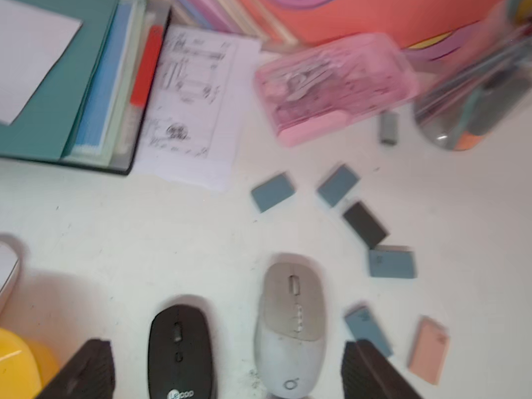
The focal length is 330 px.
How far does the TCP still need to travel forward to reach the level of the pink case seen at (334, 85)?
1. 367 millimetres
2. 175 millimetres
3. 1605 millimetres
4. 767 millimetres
1.
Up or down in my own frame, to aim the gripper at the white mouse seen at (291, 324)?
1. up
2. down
2.
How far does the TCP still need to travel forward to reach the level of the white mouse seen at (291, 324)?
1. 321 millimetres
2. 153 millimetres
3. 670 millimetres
2.
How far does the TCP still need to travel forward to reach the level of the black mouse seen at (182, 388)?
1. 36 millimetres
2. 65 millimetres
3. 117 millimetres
3.
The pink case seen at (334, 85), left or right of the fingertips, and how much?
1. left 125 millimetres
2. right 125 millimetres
2.
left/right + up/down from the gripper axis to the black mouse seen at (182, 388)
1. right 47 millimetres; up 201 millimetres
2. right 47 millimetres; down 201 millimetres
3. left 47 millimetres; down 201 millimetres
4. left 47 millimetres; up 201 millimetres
3.
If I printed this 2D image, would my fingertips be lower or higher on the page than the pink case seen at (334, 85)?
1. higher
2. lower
2.
